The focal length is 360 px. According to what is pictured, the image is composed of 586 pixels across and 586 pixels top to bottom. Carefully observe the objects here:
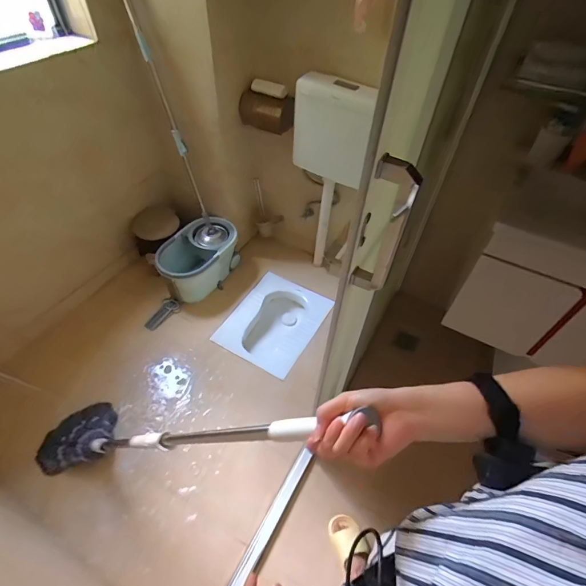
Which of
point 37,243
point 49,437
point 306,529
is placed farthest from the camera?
point 37,243

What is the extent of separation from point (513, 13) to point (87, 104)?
1.433 metres

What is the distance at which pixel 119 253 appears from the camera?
1.737 meters

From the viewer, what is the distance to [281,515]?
116.1 cm

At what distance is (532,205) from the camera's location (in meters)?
1.162

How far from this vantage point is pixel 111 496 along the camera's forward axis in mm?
1201

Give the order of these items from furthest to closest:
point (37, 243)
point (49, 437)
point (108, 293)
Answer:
point (108, 293), point (37, 243), point (49, 437)

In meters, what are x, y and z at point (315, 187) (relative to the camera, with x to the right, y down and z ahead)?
(0.104, -0.488, 1.646)

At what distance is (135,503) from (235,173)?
138.8 cm

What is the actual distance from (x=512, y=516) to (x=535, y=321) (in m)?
1.009

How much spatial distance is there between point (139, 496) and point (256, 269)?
112.9 cm

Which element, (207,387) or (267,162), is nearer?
(207,387)

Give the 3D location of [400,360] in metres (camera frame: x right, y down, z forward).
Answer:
(0.527, 0.330, 1.756)

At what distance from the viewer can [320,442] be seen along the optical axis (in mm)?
391

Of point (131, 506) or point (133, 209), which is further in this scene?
point (133, 209)

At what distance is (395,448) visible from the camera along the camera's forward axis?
37.7cm

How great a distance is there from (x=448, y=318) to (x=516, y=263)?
31.0cm

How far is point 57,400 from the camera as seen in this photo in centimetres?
151.9

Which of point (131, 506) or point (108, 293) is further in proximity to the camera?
point (108, 293)

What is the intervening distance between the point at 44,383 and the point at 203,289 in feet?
2.578

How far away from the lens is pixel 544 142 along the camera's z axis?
0.989m

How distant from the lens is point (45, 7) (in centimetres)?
125.5

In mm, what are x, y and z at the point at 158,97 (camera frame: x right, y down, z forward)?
(-540, -786, 1435)
